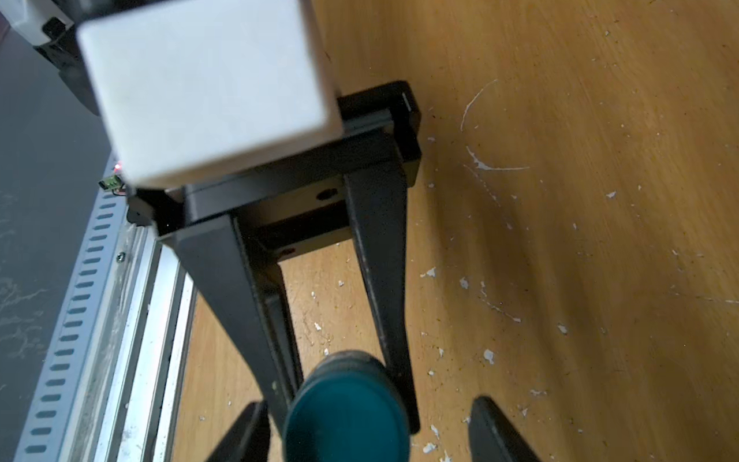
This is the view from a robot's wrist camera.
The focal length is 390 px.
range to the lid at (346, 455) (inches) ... 3.9
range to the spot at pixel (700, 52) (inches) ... 13.4
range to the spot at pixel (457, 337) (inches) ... 11.2
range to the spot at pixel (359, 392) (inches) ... 4.0
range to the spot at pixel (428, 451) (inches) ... 10.3
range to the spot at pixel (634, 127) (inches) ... 12.7
